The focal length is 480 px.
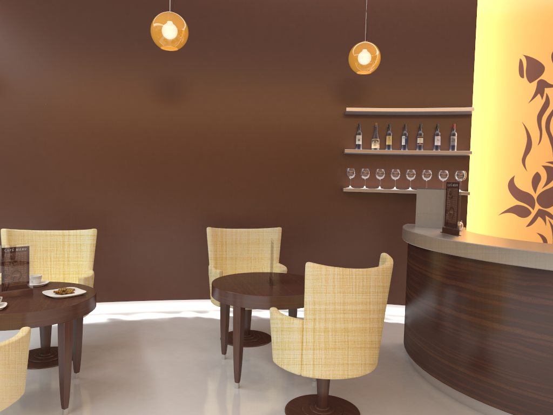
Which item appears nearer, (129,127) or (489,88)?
(129,127)

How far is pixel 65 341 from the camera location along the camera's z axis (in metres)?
2.86

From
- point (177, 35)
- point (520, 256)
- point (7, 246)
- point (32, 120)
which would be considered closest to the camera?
point (520, 256)

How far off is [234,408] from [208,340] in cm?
134

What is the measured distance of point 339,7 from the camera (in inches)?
211

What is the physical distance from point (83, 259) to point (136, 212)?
1.24 metres

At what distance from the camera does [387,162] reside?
5.39 meters

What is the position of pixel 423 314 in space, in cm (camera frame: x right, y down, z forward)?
(110, 80, 359)

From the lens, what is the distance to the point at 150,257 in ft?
17.4

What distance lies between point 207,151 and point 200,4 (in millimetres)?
1608

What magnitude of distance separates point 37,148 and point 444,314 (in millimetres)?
4171

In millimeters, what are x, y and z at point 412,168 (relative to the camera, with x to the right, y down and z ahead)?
(1514, -430, 5339)

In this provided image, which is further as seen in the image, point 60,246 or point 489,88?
point 489,88

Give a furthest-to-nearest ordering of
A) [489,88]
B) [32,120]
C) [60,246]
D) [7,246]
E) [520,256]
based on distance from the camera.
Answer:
1. [489,88]
2. [32,120]
3. [60,246]
4. [7,246]
5. [520,256]

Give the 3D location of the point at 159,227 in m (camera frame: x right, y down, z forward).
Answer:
(-1.29, 0.22, 5.29)

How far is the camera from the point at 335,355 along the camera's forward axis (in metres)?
2.68

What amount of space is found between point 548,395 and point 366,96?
3.55 metres

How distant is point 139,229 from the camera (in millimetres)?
5244

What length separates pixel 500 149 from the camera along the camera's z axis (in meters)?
5.74

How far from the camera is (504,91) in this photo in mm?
5704

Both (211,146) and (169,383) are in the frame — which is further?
(211,146)

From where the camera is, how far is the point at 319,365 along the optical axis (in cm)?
270

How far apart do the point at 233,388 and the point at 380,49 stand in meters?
3.90
